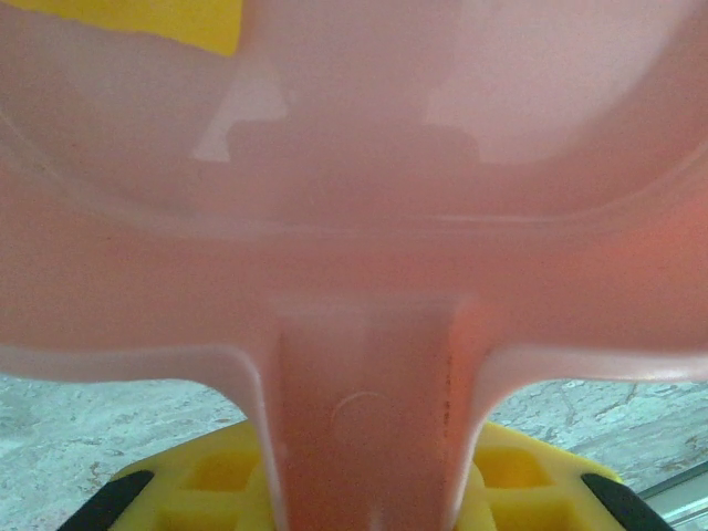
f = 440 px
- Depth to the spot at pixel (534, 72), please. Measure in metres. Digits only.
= 0.070
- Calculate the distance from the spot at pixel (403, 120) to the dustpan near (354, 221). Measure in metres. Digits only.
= 0.019
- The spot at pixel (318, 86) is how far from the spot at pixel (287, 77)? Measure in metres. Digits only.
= 0.005
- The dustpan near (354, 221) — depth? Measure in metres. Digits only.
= 0.075
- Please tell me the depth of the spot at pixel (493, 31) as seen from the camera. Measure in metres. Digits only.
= 0.068
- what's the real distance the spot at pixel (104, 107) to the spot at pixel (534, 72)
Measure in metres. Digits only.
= 0.071
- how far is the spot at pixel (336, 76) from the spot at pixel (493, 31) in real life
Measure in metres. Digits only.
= 0.026
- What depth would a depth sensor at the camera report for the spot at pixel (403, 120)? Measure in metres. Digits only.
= 0.072
